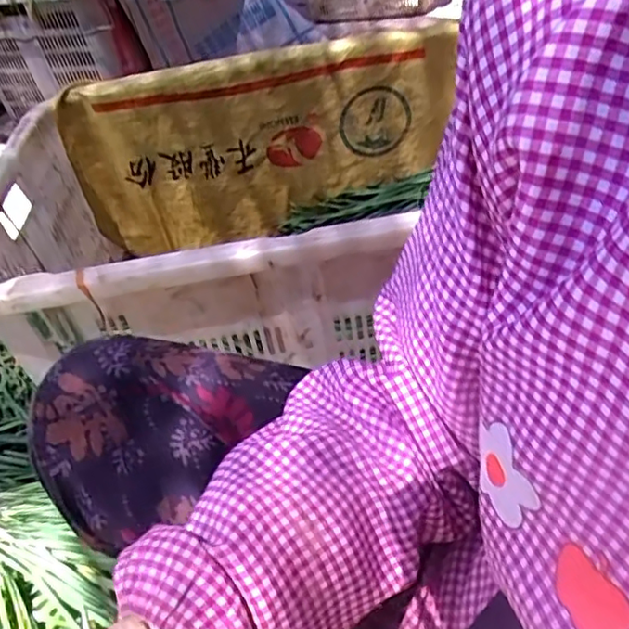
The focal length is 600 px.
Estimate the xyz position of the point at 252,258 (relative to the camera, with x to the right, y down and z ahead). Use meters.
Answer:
(-0.053, -0.048, 0.517)

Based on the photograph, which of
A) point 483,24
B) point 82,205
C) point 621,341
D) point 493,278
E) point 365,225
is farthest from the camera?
point 82,205

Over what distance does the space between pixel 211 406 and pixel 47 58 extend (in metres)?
1.209

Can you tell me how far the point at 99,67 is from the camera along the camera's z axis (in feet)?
4.605

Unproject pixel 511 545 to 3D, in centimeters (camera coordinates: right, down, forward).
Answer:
(8.1, 9.5, 24.8)

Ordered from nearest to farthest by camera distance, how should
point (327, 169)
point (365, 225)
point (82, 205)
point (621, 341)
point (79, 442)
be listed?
1. point (621, 341)
2. point (79, 442)
3. point (365, 225)
4. point (82, 205)
5. point (327, 169)

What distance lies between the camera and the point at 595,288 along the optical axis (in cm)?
15.9

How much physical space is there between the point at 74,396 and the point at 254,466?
13.2 centimetres

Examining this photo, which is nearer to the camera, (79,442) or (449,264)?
(449,264)

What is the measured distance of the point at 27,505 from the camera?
669 millimetres

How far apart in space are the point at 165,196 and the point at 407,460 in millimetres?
729

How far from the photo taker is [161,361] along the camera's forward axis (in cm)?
39.5

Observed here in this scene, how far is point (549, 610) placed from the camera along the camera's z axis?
0.736 ft

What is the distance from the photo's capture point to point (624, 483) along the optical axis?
183mm

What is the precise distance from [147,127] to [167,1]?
697mm

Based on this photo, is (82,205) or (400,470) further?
(82,205)

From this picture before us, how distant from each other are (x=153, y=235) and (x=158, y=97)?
8.69 inches

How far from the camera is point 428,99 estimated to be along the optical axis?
92.5cm

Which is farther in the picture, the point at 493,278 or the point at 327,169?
the point at 327,169

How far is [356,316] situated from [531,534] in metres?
0.395

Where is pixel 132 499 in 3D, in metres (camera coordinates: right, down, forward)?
(-0.108, 0.110, 0.357)

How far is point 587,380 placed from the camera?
17.7 cm

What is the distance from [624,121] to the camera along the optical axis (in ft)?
0.554
